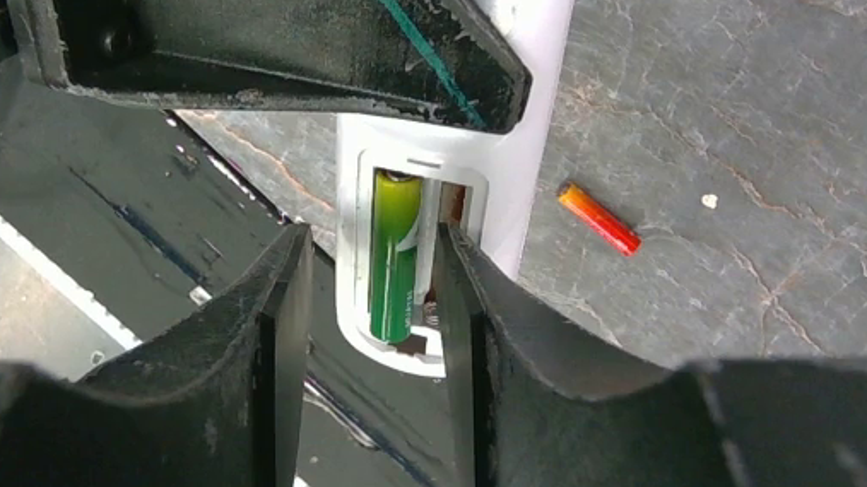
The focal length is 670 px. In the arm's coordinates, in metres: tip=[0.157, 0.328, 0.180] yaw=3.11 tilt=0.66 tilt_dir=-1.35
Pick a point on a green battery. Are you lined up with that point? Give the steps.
Green battery: pixel (397, 192)
Going straight down, the gripper lands at: (371, 236)
Offset right in the picture ≈ 0.007 m
Offset up in the picture ≈ 0.012 m
Picture right, in the arm's axes = (cos(yaw), sin(yaw)) = (cos(3.11), sin(3.11)) = (-1.000, 0.032)
Picture up, in the arm's axes = (-sin(yaw), cos(yaw)) = (-0.032, -1.000)
Move = offset right × picture right + offset up × picture up = 0.007 × (-1.000, 0.032) + 0.012 × (-0.032, -1.000) = (-0.007, -0.012) m
Goal = tip + move = (0.157, 0.328) + (-0.007, -0.012) = (0.150, 0.316) m
Distance to move = √((-0.007)² + (-0.012)²) = 0.014 m
Lined up (within 0.02 m)? 0.014 < 0.02, so yes
